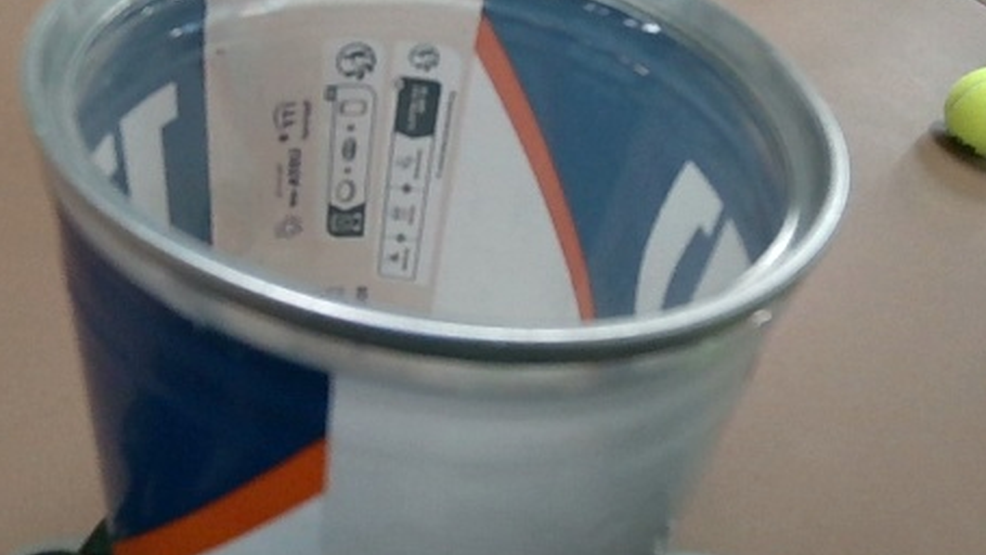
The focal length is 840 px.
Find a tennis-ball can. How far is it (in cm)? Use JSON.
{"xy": [447, 209], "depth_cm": 16.6}
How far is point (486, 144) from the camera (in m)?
0.16
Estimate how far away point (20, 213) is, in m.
0.34
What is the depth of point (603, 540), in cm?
9.3
